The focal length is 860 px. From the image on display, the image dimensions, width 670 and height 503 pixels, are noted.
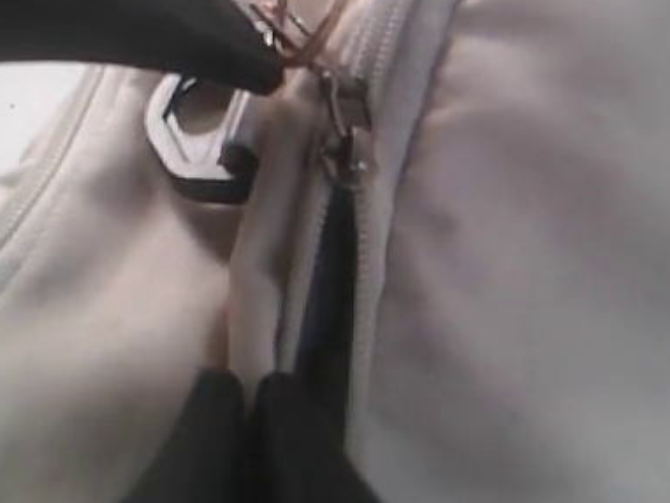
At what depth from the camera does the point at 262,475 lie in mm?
95

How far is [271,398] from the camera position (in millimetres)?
104

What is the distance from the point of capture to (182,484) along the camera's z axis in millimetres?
84

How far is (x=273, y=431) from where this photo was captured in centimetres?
9.7

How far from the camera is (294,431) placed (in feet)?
0.315

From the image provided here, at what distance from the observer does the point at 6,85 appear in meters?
0.365

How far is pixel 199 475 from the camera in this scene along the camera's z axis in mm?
87

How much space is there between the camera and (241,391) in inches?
4.25
